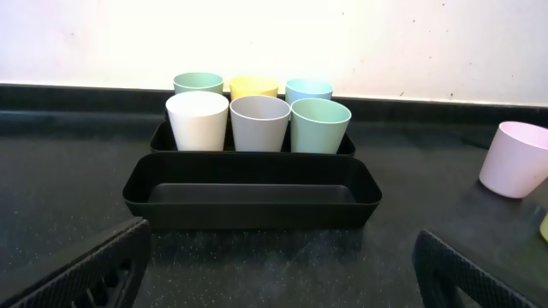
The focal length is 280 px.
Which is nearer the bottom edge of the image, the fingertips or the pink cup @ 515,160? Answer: The fingertips.
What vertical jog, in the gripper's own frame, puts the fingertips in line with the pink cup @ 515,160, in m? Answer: Down 0.090 m.
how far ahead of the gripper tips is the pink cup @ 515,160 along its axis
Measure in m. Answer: 0.263 m.
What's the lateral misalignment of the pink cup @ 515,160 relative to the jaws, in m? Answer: Right 0.303 m.
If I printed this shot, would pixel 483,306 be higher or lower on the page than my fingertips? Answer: Lower.
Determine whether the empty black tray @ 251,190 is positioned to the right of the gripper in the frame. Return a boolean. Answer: False
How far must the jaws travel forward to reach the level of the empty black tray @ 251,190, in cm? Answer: 21.7 cm.
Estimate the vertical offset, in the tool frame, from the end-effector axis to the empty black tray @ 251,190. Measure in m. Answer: Down 0.120 m.
